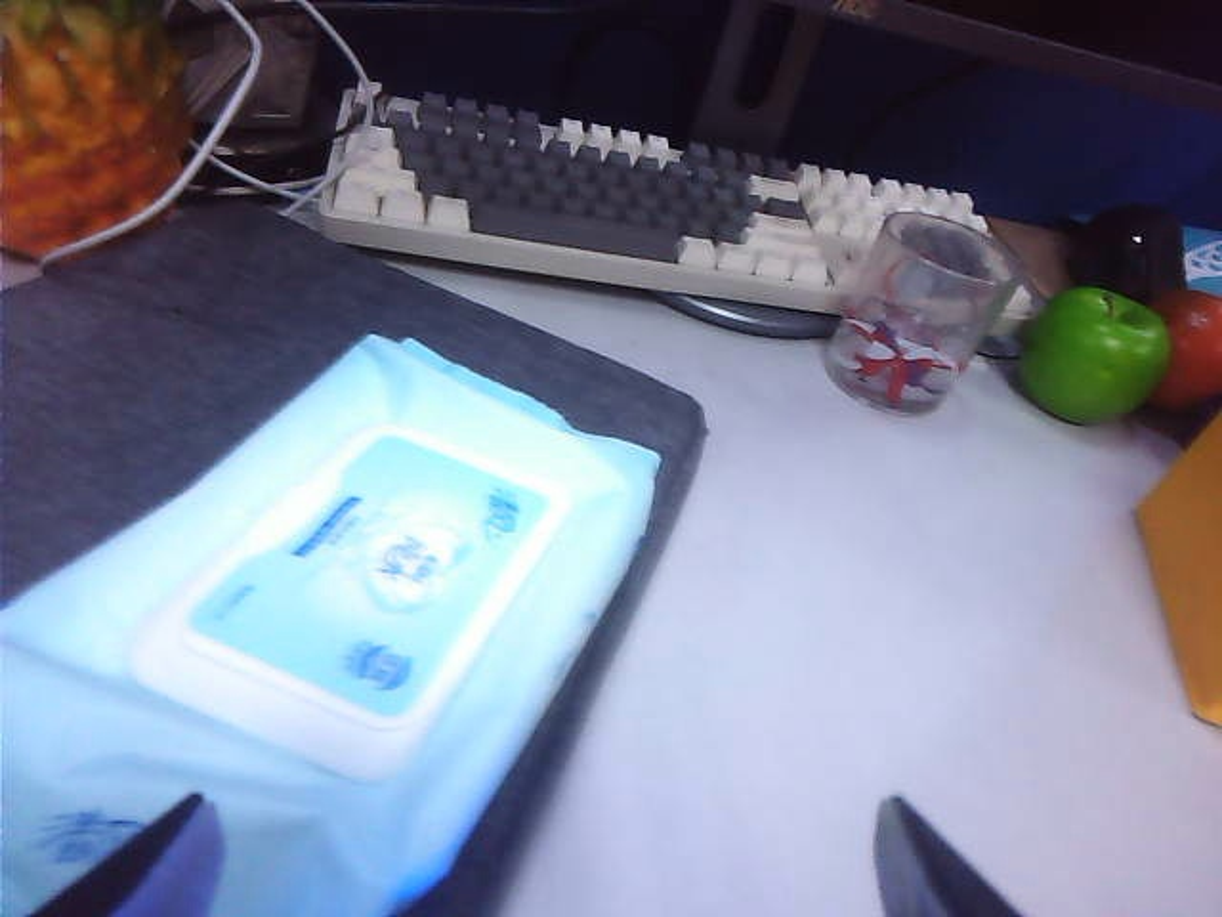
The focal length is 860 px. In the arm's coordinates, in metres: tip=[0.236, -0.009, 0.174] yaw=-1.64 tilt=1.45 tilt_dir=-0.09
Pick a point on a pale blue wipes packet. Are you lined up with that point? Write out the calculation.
Pale blue wipes packet: pixel (327, 614)
Where the gripper would land if it went straight down: below the picture
Gap right in the picture ≈ -0.050 m
Gap up in the picture ≈ 0.097 m
Picture right, in the arm's axes = (cos(yaw), sin(yaw)) = (cos(-1.64), sin(-1.64)) = (-0.069, -0.998)
Picture up, in the arm's axes = (-sin(yaw), cos(yaw)) = (0.998, -0.069)
Move = gap right × picture right + gap up × picture up = -0.050 × (-0.069, -0.998) + 0.097 × (0.998, -0.069) = (0.100, 0.043) m
Goal = tip + move = (0.236, -0.009) + (0.100, 0.043) = (0.336, 0.034) m
Length of the move = √(0.100² + 0.043²) = 0.109 m
Lined up (within 0.02 m)? 0.109 ≥ 0.02, so no
